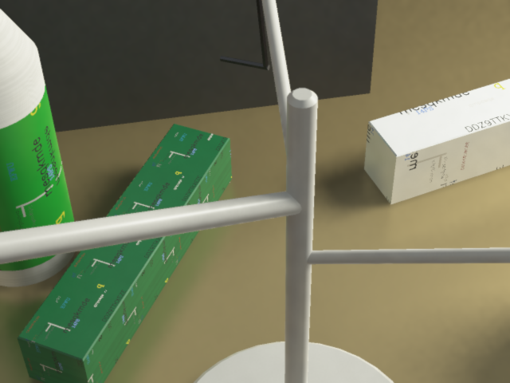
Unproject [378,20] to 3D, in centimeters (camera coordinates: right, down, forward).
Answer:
(10.3, -14.2, 79.8)

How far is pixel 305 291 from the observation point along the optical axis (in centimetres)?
40.8

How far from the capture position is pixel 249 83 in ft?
2.307

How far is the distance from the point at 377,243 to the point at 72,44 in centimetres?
24.5

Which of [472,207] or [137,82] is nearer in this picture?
[472,207]

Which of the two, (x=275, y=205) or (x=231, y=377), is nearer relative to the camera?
(x=275, y=205)

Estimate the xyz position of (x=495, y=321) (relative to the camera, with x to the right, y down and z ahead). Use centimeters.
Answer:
(14.3, 7.7, 57.4)

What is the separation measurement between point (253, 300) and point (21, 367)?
0.141 metres

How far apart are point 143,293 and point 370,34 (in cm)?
25.9

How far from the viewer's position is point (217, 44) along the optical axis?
0.674 m

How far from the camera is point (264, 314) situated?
1.903 feet

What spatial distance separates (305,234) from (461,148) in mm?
281

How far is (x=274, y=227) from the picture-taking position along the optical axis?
2.073 feet

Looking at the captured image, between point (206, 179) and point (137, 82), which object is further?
point (137, 82)

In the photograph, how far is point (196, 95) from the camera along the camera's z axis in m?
0.702

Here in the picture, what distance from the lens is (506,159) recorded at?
26.10 inches

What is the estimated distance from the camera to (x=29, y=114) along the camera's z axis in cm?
52.3
